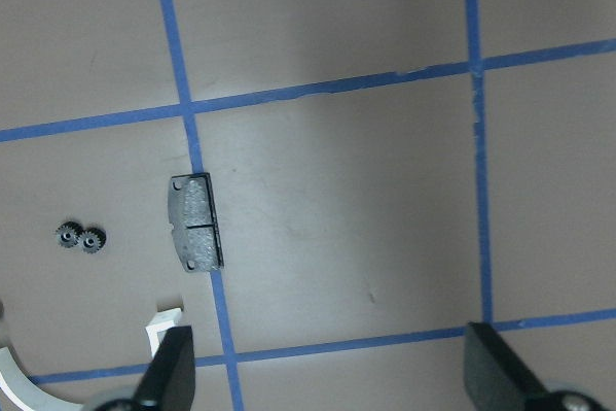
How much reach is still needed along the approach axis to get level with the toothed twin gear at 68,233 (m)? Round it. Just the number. 0.28
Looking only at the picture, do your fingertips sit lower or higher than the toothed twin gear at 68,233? lower
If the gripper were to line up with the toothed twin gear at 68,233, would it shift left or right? left
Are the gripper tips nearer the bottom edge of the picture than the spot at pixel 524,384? no
